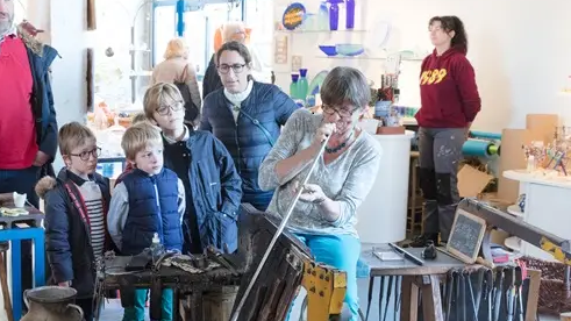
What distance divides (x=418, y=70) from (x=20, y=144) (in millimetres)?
4062

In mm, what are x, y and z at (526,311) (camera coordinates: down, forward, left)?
(562, 3227, -893)

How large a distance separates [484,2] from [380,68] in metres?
1.12

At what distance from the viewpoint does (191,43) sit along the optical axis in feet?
35.2

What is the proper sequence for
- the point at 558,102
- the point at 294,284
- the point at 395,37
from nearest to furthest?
the point at 294,284 → the point at 558,102 → the point at 395,37

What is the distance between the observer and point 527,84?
5.97 m

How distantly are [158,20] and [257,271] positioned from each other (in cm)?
1037

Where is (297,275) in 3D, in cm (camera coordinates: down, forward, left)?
(30, 220, -3)

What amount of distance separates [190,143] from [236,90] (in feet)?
1.32

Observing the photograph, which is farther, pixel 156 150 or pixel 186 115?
pixel 186 115

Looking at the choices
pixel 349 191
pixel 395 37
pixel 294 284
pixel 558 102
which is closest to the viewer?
pixel 294 284

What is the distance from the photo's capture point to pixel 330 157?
9.64ft

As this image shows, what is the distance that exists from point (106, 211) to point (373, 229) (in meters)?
2.97

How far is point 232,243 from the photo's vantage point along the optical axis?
3.60 m

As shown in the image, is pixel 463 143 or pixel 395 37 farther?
pixel 395 37

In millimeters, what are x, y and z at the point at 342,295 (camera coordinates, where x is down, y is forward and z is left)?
(322, 2025, -135)

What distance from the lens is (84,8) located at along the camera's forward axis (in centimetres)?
430

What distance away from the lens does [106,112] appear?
6014 mm

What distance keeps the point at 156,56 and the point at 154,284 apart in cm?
979

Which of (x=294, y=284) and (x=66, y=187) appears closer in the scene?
(x=294, y=284)

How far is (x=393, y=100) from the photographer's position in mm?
6383

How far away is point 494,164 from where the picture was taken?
6148 mm

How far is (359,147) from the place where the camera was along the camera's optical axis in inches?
115
